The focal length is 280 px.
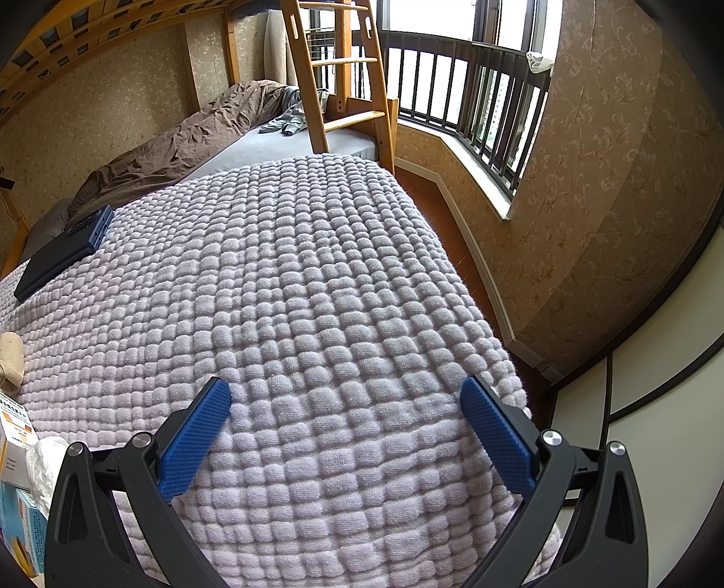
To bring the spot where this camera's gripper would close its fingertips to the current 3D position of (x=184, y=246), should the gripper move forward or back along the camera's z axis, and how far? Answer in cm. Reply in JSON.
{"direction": "forward", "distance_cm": 2.4}

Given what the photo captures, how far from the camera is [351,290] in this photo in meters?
0.13

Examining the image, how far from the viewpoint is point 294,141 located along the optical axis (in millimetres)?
1199

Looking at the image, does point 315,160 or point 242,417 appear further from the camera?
point 315,160

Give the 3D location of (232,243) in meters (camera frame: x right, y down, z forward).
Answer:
(-0.068, -0.036, 0.151)

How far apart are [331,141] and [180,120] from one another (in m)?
1.56

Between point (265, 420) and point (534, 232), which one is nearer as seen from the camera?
point (265, 420)

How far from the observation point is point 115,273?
0.475 ft

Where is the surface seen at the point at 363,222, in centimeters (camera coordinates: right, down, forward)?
(0.8, -4.8, 15.7)

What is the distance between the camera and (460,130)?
1.43m

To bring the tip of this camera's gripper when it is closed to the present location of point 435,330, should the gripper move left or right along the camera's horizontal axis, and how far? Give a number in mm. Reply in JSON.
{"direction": "right", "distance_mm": 35}

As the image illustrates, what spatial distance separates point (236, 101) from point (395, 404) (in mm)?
2046

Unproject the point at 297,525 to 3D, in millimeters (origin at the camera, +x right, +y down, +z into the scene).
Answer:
(-17, 74, 72)

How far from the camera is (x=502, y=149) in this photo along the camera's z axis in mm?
1105

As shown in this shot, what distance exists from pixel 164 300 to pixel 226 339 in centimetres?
5.4

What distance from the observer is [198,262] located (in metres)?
0.14

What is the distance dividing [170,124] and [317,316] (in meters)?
2.51

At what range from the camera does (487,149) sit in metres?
1.23

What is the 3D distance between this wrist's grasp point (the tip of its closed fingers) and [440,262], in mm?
74

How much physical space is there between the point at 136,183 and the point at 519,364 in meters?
1.88

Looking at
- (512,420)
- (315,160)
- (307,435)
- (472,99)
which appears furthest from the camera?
(472,99)

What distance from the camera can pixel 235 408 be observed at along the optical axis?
97 mm

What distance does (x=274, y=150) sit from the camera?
3.738 ft

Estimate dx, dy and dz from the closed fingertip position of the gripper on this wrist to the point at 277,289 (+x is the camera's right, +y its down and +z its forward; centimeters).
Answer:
(-3.6, -4.4, 0.2)

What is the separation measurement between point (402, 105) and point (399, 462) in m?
2.19

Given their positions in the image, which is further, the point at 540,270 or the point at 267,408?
the point at 540,270

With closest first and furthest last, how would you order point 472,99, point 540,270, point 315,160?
point 315,160 → point 540,270 → point 472,99
